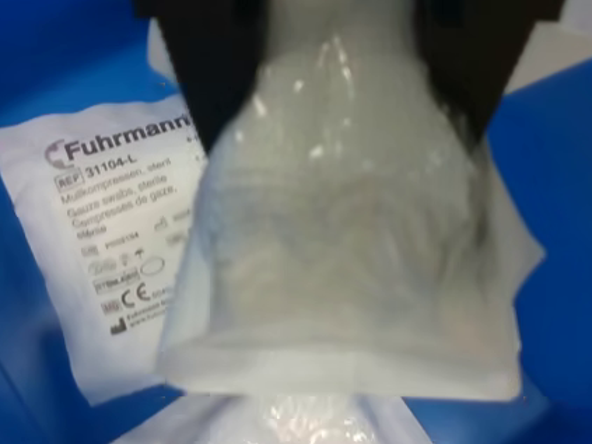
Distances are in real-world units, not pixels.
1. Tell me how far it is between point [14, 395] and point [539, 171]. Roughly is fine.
150 mm
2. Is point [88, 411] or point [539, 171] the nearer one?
point [539, 171]
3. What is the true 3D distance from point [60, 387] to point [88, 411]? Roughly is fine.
11 mm
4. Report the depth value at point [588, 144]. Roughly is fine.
182 mm
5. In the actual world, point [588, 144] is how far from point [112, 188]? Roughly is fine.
122 mm
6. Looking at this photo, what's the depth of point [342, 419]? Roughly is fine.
225 mm
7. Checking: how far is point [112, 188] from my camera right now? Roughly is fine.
233 mm
